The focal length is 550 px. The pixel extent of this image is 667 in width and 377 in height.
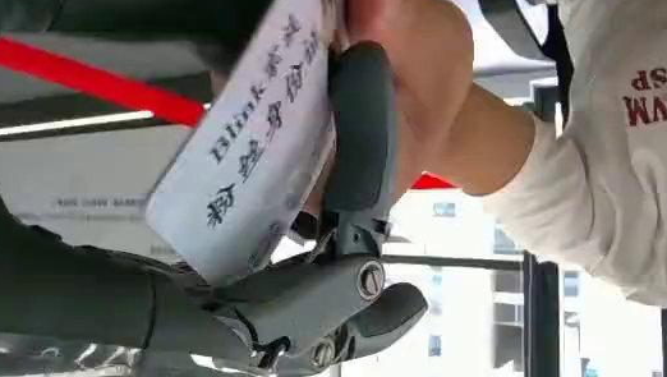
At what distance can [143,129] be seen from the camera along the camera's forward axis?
3619 mm

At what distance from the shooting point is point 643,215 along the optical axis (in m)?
0.625

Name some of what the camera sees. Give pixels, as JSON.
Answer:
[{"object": "white printed paper card", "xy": [267, 119]}]

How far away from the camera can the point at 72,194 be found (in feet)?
12.455

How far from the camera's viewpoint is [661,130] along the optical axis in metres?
0.613

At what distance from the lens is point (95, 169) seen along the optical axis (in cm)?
375.0

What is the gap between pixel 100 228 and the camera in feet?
11.826

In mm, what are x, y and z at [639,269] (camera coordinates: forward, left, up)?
(642, -353, -92)

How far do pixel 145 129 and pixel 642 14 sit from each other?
3.388 m

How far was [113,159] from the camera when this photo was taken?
369.4 cm

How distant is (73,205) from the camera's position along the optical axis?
3.769 meters

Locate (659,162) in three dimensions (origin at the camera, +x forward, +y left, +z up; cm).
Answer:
(61.2, -36.2, 2.9)
